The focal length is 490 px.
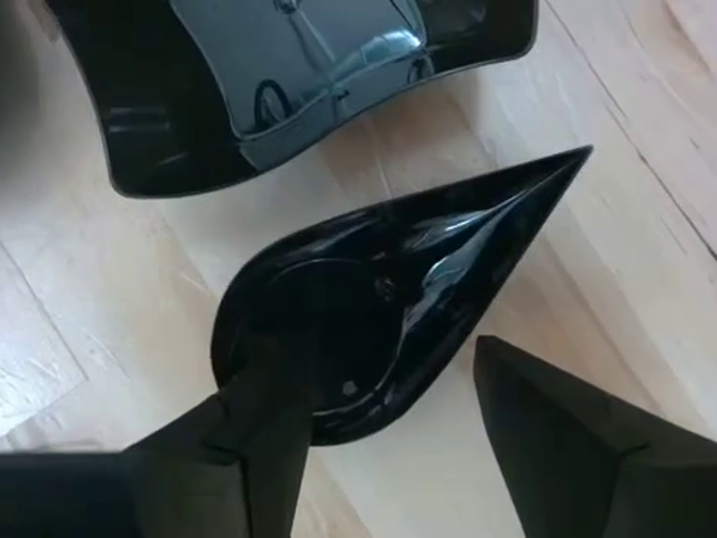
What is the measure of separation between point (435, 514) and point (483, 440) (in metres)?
0.025

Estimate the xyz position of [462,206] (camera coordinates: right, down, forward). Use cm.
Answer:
(2.1, -1.3, 10.0)

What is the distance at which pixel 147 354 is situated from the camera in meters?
0.136

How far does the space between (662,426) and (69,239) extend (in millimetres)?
145

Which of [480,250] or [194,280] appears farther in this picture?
[194,280]

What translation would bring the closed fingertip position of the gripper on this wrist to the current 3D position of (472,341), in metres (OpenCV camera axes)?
(0.021, 0.001, 0.020)

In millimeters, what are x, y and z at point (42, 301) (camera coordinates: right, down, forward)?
(-91, 9, 137)

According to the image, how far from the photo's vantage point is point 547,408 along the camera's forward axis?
2.96 inches

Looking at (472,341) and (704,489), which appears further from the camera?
(472,341)

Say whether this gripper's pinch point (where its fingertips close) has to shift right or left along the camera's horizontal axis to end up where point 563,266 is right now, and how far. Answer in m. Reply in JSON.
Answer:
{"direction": "right", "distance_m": 0.045}

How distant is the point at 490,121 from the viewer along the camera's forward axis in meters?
0.127

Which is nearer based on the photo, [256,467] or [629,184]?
[256,467]

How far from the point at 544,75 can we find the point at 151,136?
3.80 inches

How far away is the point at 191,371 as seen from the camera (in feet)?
0.445

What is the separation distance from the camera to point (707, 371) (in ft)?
0.413

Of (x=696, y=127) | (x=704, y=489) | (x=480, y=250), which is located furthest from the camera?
(x=696, y=127)

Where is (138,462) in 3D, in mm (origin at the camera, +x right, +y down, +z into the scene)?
(-16, 14, 35)

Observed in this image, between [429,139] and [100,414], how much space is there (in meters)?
0.120

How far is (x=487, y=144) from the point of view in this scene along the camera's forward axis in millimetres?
127

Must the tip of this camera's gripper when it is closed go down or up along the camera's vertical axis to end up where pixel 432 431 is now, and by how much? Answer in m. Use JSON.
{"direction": "down", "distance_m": 0.025}

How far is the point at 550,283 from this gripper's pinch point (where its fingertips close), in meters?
0.048

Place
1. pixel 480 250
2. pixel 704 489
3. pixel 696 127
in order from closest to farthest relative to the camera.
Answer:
pixel 704 489, pixel 480 250, pixel 696 127

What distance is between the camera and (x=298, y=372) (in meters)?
0.085

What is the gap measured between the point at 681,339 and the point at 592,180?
4.7 centimetres

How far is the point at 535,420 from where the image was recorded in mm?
79

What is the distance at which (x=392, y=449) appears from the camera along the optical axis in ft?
0.435

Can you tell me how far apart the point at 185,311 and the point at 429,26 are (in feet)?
0.310
